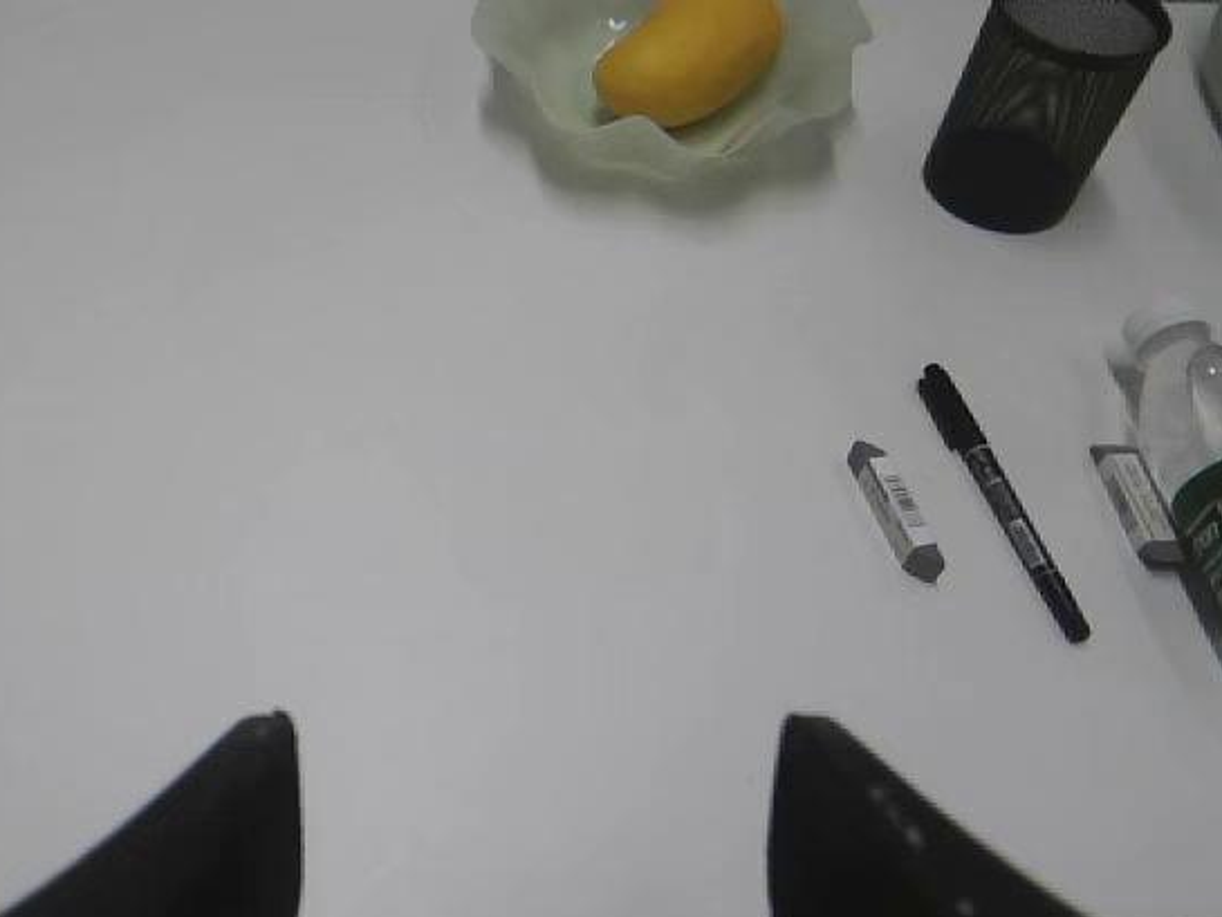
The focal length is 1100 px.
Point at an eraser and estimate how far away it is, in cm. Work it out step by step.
Position in the image: (893, 507)
Opposite edges: (858, 439), (934, 585)
Size in the image = √((934 - 858)² + (585 - 439)²) = 165 px
Actual size ≈ 6.7 cm
Depth = focal length × actual size / size in the image = 1100 × 6.7 / 165 = 44.7 cm
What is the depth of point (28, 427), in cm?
46.4
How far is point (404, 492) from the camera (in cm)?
45.5
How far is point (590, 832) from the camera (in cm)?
37.5
